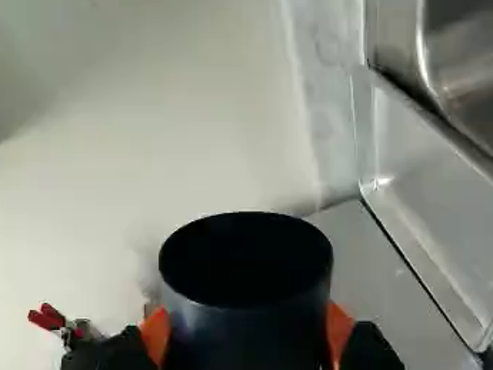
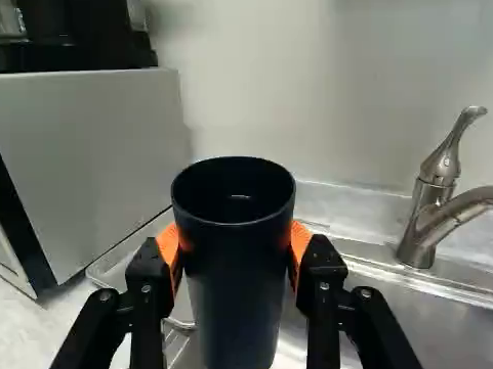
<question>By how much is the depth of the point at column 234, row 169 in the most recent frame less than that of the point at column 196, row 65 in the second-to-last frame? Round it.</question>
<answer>32 cm</answer>
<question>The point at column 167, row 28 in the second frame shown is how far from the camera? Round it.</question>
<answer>approx. 55 cm</answer>
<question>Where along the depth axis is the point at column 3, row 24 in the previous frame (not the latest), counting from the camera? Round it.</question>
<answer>approx. 43 cm</answer>
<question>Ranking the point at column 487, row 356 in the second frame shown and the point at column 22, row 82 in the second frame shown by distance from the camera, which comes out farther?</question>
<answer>the point at column 487, row 356 in the second frame shown</answer>
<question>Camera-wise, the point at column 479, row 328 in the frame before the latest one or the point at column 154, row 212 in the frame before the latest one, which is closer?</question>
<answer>the point at column 479, row 328 in the frame before the latest one</answer>
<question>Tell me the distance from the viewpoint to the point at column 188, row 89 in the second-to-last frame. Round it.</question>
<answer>approx. 51 cm</answer>
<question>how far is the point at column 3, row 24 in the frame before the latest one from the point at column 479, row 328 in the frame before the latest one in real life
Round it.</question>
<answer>approx. 65 cm</answer>
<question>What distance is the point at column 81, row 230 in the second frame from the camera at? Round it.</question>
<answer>approx. 37 cm</answer>
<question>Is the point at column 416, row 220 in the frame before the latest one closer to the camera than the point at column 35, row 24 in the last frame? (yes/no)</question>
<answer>no</answer>
